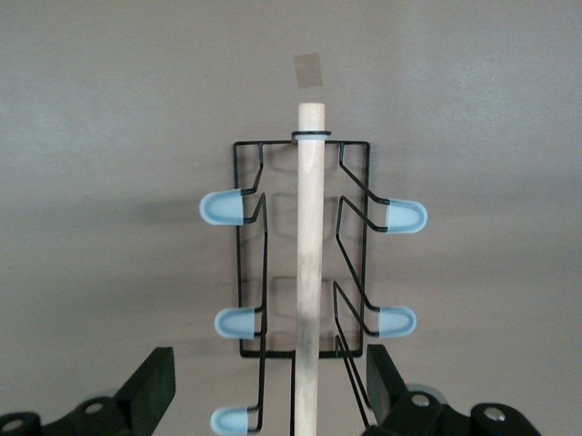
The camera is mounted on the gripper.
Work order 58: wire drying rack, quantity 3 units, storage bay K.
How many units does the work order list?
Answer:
The work order lists 3 units.
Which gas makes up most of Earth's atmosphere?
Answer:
Nitrogen
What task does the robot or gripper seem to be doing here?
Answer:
Handling a rod at a wire rack
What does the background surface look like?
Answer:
Plain, smooth and grey
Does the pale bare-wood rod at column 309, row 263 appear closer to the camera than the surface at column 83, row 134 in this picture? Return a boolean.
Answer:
true
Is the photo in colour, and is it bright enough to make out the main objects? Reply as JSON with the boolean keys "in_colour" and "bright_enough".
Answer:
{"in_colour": true, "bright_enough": true}
